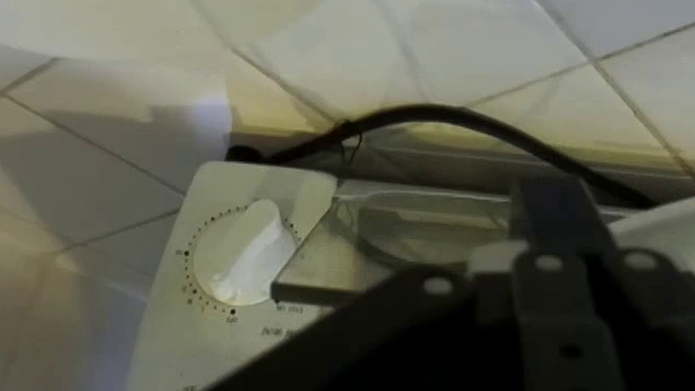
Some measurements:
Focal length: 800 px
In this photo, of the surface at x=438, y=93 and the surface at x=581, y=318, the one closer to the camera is the surface at x=581, y=318.
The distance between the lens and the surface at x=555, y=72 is 29 cm.
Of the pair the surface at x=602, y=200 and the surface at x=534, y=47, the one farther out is the surface at x=602, y=200.
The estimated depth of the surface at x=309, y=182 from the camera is 32 cm.
